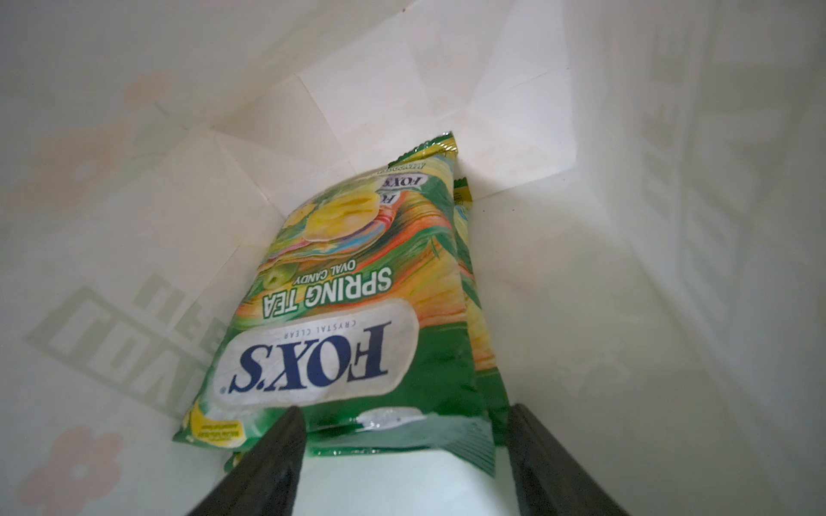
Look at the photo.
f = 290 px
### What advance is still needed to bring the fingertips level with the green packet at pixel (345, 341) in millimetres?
about 30 mm

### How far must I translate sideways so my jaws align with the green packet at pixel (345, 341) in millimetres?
left 26 mm

